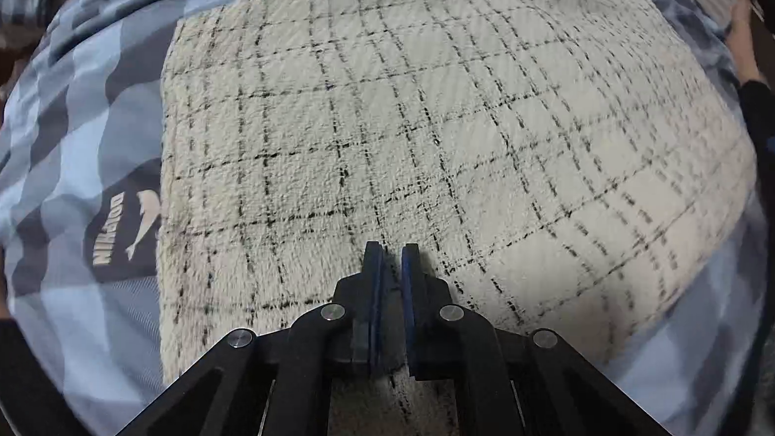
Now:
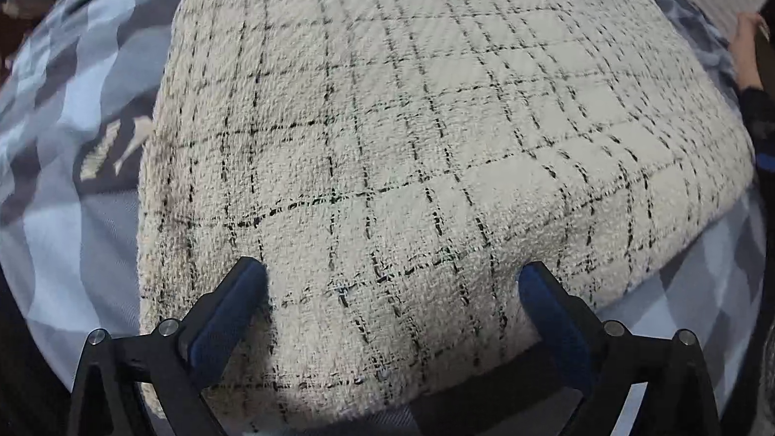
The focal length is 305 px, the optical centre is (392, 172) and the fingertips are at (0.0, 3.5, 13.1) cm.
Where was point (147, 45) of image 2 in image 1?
[138, 105]
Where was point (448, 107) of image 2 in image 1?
[466, 189]
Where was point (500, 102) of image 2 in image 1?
[516, 173]
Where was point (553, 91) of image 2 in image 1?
[569, 148]
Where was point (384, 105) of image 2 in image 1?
[403, 191]
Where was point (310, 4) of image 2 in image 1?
[308, 61]
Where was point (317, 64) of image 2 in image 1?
[327, 143]
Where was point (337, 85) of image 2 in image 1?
[351, 168]
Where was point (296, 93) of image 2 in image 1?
[309, 178]
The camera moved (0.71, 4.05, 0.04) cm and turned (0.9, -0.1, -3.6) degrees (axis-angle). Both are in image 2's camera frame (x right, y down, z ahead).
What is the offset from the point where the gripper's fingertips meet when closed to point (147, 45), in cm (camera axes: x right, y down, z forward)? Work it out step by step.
Same point in image 1: (138, 105)
Lens distortion: too large to triangulate
Depth ~ 16.3 cm
Right of the camera ~ -19.0 cm
Down from the camera ~ -9.8 cm
Offset = (right, down, depth) - fingertips = (-19.0, -9.8, 16.3) - (0.0, 3.5, 13.1) = (-19.0, -13.3, 3.2) cm
Would closing now pinch that exact spot? no
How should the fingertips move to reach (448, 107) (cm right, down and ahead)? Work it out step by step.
Same point in image 1: (466, 189)
Lens distortion: small
With the camera's turn undone = (466, 189) rotated by (-0.9, 0.1, 3.6) degrees = (465, 198)
Disparity in y = 198 - 107 = 91 px
Pixels from centre = 198 - 172 = 26 px
Depth = (focal length * move down - pixels from centre * move ahead) / disparity = (305 * 4.05 - 26 * 0.04) / 91 = (1235.25 - 1.04) / 91 = 1234.21 / 91 = 13.6 cm
Right of the camera = (x - centre x) * depth / focal length = (448 - 392) * 13.6 / 305 = 2.5 cm
Down from the camera = (y - centre y) * depth / focal length = (107 - 172) * 13.6 / 305 = -2.9 cm
Offset = (right, down, depth) - fingertips = (2.5, -2.9, 13.6) - (0.0, 3.5, 13.1) = (2.5, -6.4, 0.5) cm
Would closing now pinch that exact spot? no
